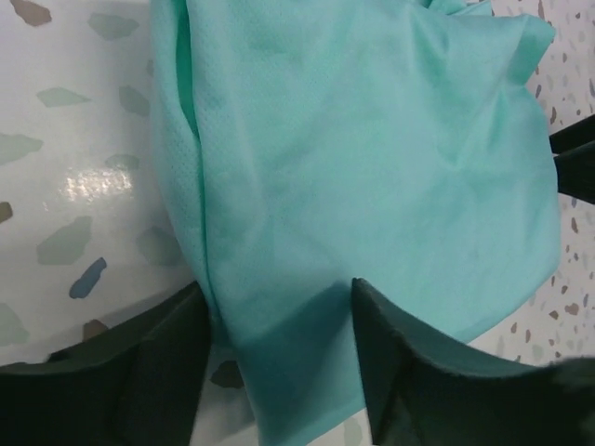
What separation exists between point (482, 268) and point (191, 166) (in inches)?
6.49

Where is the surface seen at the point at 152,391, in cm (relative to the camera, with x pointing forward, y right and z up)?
(8.2, -3.5, -3.8)

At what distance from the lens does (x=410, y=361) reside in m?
0.071

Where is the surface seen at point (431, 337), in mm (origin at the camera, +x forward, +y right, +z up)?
(85, 30, -26)

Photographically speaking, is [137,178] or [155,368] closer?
[155,368]

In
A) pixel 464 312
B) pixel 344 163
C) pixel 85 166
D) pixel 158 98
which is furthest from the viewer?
pixel 464 312

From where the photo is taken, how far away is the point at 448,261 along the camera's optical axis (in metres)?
0.190

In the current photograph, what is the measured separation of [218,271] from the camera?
0.124 m

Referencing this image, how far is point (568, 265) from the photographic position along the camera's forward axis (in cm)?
34.8

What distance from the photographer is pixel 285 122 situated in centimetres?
13.7

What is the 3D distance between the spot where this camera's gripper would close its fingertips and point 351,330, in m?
0.035

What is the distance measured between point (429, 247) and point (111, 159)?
150 mm

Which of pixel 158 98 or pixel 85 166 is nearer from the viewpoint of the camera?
pixel 158 98

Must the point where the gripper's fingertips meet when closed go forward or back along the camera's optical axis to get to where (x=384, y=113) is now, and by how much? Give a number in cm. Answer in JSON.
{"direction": "forward", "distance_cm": 2.5}

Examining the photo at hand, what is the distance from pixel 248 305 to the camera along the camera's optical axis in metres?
0.129

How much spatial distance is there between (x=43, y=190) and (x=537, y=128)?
0.279 m

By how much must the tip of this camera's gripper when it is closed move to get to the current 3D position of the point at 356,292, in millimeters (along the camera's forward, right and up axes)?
(-15, 28, 0)

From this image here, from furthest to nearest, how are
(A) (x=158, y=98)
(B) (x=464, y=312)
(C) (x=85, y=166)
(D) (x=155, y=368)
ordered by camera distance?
(B) (x=464, y=312) → (C) (x=85, y=166) → (A) (x=158, y=98) → (D) (x=155, y=368)

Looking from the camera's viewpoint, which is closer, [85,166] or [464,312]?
[85,166]

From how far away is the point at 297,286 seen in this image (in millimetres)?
139

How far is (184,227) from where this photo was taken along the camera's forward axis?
119 mm

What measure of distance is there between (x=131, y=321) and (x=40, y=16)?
4.37 inches

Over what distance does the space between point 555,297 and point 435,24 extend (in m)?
0.276

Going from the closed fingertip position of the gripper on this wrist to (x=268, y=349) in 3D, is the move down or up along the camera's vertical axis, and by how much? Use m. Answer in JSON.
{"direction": "down", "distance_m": 0.021}

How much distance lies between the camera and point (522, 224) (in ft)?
0.738

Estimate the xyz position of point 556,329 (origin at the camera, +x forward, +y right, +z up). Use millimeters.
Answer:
(329, 233, -95)

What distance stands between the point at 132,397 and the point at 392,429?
0.188 feet
